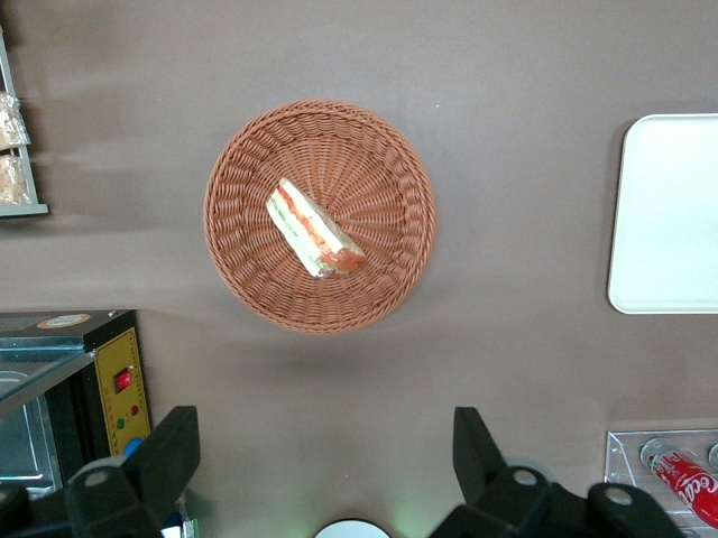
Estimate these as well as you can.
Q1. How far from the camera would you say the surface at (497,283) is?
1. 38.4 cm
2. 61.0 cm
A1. 2

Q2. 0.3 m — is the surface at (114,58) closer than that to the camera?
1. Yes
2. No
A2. 2

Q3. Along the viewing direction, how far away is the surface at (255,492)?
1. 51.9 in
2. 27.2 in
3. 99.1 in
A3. 2

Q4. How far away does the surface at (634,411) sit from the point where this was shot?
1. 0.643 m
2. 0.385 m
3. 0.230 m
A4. 1

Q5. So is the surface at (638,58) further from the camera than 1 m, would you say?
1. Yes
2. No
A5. 2

